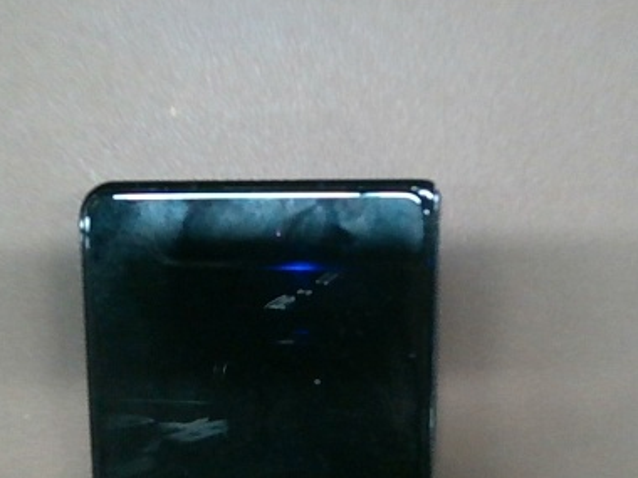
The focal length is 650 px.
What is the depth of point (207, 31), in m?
0.135
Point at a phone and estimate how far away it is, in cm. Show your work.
Position in the image: (262, 311)
Opposite edges: (93, 445), (430, 445)
Size in the image = 430 - 93 = 337 px
Real size ≈ 6.8 cm
Depth = focal length * real size / size in the image = 650 * 6.8 / 337 = 13.1 cm
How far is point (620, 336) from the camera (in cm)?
14.3
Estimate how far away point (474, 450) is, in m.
0.147
